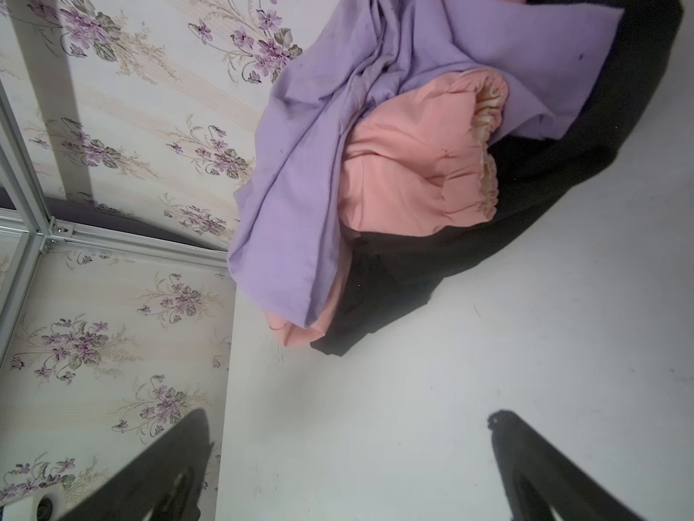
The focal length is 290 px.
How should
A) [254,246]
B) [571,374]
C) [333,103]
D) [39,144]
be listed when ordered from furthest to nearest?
[39,144] > [254,246] > [333,103] > [571,374]

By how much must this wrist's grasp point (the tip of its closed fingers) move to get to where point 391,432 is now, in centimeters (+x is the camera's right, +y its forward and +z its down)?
(3.7, 14.7, 8.3)

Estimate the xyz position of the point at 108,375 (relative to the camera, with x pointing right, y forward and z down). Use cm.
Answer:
(-48.6, 59.6, 21.8)

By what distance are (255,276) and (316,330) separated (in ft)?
0.26

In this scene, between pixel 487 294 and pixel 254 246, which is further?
pixel 254 246

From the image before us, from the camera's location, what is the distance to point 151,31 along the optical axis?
332mm

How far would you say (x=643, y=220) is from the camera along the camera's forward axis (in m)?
0.14

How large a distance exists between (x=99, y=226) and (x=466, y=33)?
80.7cm

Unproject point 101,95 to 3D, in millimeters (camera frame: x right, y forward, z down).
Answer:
(-345, 409, -217)

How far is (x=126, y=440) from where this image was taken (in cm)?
58.3

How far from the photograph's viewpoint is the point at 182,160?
0.51 meters

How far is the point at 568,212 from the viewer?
0.534 ft

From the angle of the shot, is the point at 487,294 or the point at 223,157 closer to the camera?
the point at 487,294

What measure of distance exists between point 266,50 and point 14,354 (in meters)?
0.67

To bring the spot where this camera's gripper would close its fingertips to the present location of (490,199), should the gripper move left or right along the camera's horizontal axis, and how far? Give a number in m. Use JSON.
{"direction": "right", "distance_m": 0.080}

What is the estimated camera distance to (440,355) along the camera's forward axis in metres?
0.21

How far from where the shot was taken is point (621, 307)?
138 millimetres

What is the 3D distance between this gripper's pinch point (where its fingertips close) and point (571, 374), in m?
0.13

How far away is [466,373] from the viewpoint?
0.645ft

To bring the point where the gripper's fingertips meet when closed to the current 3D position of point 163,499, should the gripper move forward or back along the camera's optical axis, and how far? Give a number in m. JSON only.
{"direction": "back", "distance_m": 0.019}

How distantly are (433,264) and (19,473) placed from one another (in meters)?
0.76

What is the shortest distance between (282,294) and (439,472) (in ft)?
0.56

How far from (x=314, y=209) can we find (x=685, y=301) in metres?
0.21

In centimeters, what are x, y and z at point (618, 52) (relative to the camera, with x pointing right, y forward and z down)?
(12.4, 13.3, -9.0)

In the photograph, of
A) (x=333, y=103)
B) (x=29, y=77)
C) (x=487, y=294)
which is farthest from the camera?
(x=29, y=77)

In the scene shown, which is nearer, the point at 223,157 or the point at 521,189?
the point at 521,189

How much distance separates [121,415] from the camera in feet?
1.94
